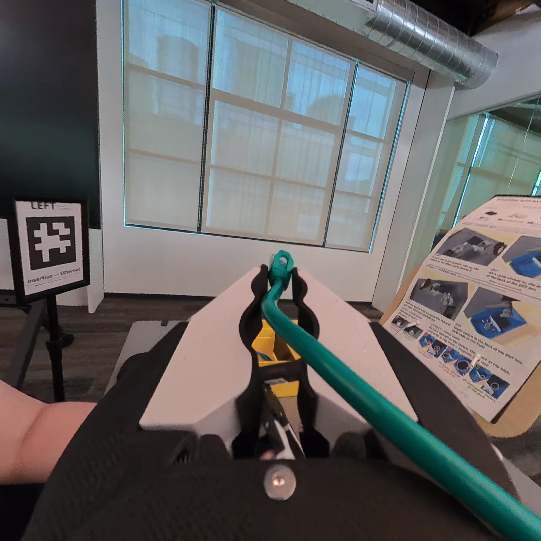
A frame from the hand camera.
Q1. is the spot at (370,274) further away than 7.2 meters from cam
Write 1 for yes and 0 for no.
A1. 0

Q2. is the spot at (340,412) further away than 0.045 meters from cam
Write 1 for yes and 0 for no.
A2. 1

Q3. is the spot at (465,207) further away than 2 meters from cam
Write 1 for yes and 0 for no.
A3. 1

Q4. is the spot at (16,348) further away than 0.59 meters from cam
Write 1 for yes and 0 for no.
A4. 1

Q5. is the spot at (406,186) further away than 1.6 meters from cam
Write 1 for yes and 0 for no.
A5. 1

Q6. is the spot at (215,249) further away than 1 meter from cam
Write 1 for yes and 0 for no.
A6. 1

